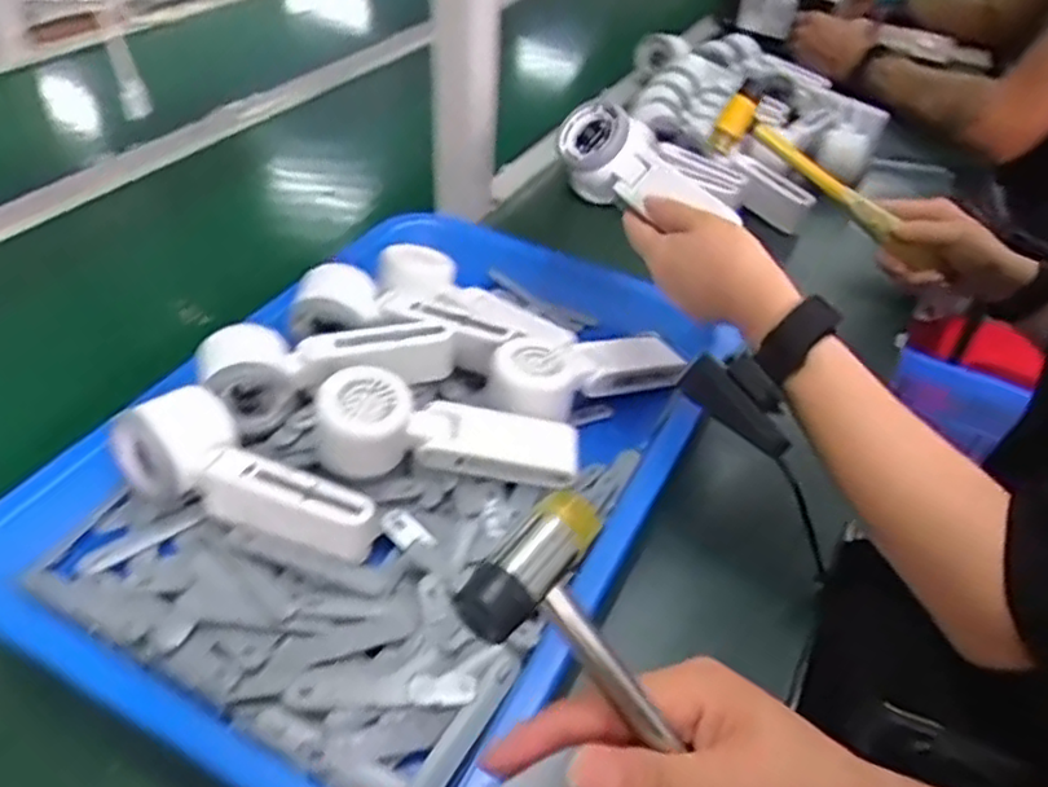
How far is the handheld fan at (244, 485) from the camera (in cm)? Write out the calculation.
Edge pixels: (111, 428), (376, 510)
Real span ≈ 16.4 cm
Apparent span = sqrt((376 - 111)^2 + (510 - 428)^2) = 277 px
Focal length ≈ 820 px
Depth = focal length * real span / apparent span = 820 * 16.4 / 277 = 48.5 cm
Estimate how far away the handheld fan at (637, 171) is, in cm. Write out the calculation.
Edge pixels: (600, 99), (728, 220)
Real span ≈ 12.5 cm
Apparent span = sqrt((728 - 600)^2 + (220 - 99)^2) = 176 px
Depth = focal length * real span / apparent span = 820 * 12.5 / 176 = 58.2 cm
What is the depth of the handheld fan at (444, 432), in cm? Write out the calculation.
Edge pixels: (314, 419), (576, 431)
Real span ≈ 16.5 cm
Apparent span = sqrt((576 - 314)^2 + (431 - 419)^2) = 262 px
Depth = focal length * real span / apparent span = 820 * 16.5 / 262 = 51.6 cm
